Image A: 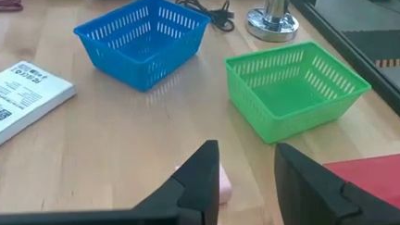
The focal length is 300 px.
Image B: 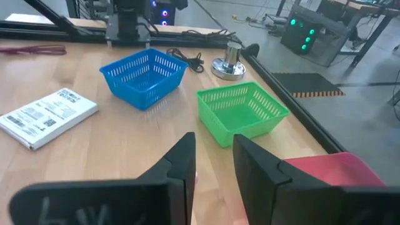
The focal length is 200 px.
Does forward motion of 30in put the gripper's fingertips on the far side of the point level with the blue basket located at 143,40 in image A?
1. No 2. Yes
2.

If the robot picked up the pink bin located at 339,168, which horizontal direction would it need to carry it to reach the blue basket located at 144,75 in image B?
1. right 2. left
2.

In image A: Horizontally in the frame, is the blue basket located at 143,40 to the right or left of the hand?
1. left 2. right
1.

